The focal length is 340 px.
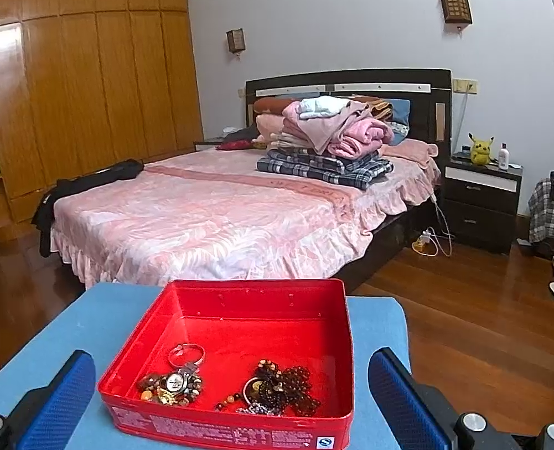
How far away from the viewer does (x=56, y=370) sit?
0.371m

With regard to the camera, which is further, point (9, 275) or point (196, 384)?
point (9, 275)

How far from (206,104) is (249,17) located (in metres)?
1.191

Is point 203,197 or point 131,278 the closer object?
point 131,278

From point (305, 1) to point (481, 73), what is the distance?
1.538 metres

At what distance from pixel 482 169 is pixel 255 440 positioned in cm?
189.2

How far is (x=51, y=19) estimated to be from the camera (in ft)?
7.413

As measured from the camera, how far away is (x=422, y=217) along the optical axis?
1.884 meters

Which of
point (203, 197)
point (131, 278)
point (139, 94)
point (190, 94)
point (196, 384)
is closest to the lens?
point (196, 384)

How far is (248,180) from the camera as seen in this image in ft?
5.044

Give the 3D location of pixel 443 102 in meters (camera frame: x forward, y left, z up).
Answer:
(1.984, -1.126, 0.826)

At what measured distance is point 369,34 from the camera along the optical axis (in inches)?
86.85

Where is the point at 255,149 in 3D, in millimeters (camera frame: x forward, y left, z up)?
(2497, 152, 566)

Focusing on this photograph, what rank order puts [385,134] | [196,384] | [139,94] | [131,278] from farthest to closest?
1. [139,94]
2. [385,134]
3. [131,278]
4. [196,384]

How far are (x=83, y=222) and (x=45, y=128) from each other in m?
2.082

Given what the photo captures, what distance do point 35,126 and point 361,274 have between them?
296.1 cm

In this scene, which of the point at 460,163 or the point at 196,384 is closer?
the point at 196,384

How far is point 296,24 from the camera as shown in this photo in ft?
8.471

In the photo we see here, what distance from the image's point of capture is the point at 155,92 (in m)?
3.319

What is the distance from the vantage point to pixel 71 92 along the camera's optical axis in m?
2.636

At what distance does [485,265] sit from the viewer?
5.233 feet

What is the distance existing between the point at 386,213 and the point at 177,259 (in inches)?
41.98

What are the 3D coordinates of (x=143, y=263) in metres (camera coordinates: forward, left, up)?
(0.837, 0.347, -0.097)
